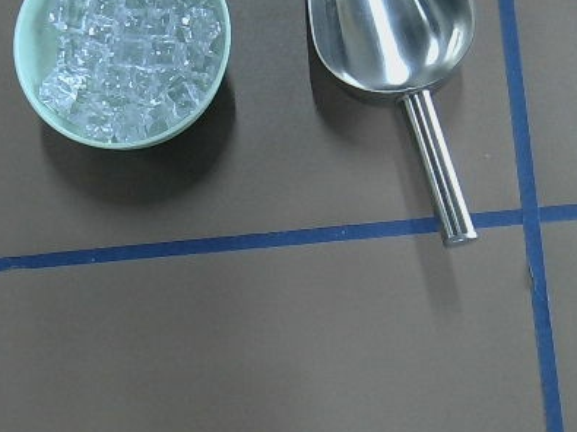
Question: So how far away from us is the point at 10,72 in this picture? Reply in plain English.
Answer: From the lens, the point at 10,72 is about 469mm away.

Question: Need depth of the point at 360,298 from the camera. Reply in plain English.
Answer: The point at 360,298 lies at roughly 443mm from the camera.

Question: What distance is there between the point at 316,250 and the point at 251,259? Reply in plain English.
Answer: The distance separating the point at 316,250 and the point at 251,259 is roughly 43mm.

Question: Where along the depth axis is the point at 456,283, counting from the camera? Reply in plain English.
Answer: In this image, the depth of the point at 456,283 is roughly 444mm.

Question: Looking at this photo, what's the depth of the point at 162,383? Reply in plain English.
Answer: The scene depth at the point at 162,383 is 435mm.

